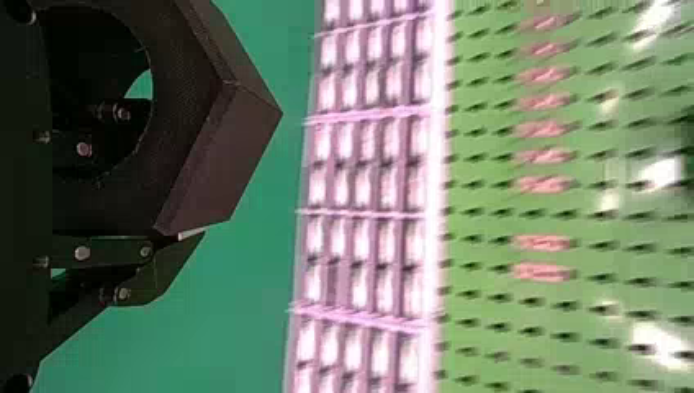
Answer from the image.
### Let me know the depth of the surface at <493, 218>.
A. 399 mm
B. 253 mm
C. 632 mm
C

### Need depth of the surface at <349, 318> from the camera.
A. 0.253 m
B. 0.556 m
B

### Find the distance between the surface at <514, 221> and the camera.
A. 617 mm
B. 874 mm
A

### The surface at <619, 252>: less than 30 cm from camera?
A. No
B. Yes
A

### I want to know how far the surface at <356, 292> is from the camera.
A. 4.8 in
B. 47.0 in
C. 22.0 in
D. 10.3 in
C

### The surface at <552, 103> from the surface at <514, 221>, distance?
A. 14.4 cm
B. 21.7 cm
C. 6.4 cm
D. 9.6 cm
B

